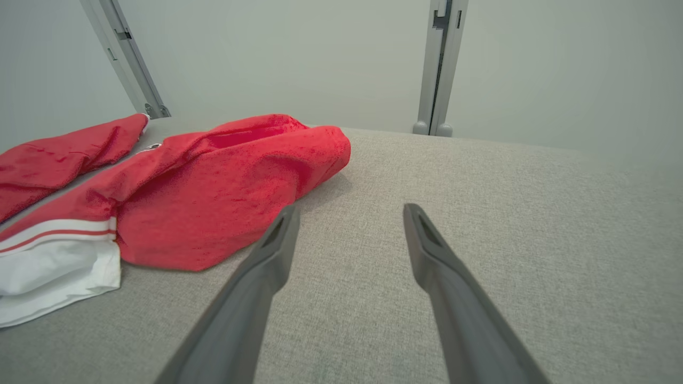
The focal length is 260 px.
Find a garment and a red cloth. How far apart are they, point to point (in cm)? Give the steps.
Garment: pixel (185, 203), depth: about 21.0 cm
Red cloth: pixel (72, 160), depth: about 34.6 cm
Gap in the image plane: about 25.1 cm
Depth gap = 34.6 - 21.0 = 13.6 cm
Distance = sqrt(gap in the image plane^2 + depth gap^2) = sqrt(25.1^2 + 13.6^2) = 28.5 cm
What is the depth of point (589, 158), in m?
0.337
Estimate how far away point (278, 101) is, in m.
0.844
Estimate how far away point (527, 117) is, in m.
0.642
